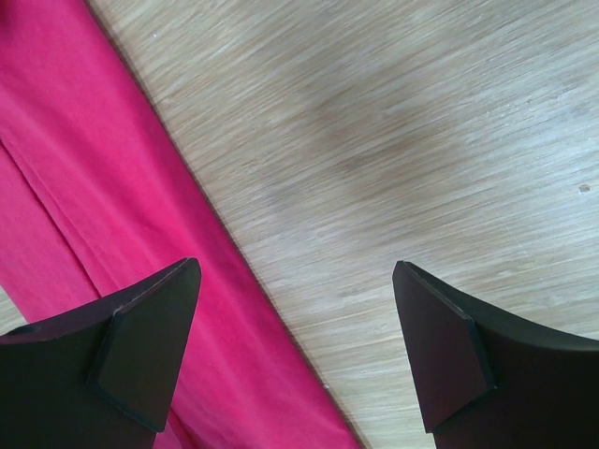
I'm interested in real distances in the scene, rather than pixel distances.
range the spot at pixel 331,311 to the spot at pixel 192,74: 16.2cm
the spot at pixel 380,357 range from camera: 22.5cm
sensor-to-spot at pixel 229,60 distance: 19.6cm
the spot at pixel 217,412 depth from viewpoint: 28.3cm
